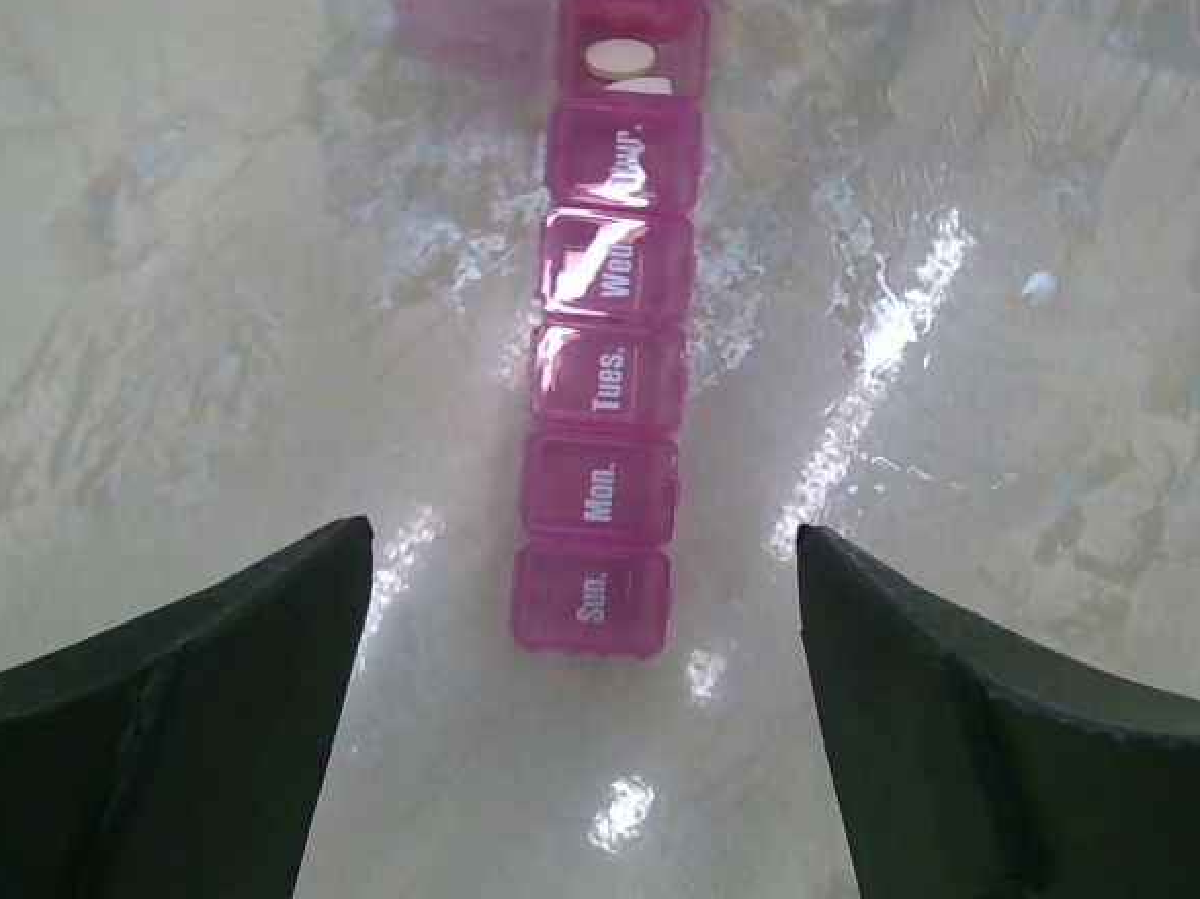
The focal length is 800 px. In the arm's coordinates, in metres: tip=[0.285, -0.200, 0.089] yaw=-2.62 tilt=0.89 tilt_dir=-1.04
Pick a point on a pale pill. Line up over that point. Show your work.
Pale pill: pixel (615, 58)
Spot straight below the gripper: (593, 522)
Offset right in the image ~ 0.004 m
Offset up in the image ~ 0.126 m
Image right, in the arm's axes = (cos(yaw), sin(yaw)) = (cos(-2.62), sin(-2.62)) = (-0.867, -0.498)
Image up, in the arm's axes = (-sin(yaw), cos(yaw)) = (0.498, -0.867)
Move = offset right * image right + offset up * image up = 0.004 * (-0.867, -0.498) + 0.126 * (0.498, -0.867) = (0.059, -0.111) m
Goal = tip + move = (0.285, -0.200) + (0.059, -0.111) = (0.344, -0.311) m
Distance to move = sqrt(0.059**2 + (-0.111)**2) = 0.126 m
Lined up before moving (within 0.02 m)? 0.126 >= 0.02, so no
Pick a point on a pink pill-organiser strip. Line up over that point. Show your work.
Pink pill-organiser strip: pixel (623, 156)
Spot straight below the gripper: (593, 522)
Offset right in the image ~ 0.007 m
Offset up in the image ~ 0.092 m
Image right, in the arm's axes = (cos(yaw), sin(yaw)) = (cos(-2.62), sin(-2.62)) = (-0.867, -0.498)
Image up, in the arm's axes = (-sin(yaw), cos(yaw)) = (0.498, -0.867)
Move = offset right * image right + offset up * image up = 0.007 * (-0.867, -0.498) + 0.092 * (0.498, -0.867) = (0.040, -0.083) m
Goal = tip + move = (0.285, -0.200) + (0.040, -0.083) = (0.325, -0.283) m
Distance to move = sqrt(0.040**2 + (-0.083)**2) = 0.092 m
Lined up before moving (within 0.02 m)? 0.092 >= 0.02, so no
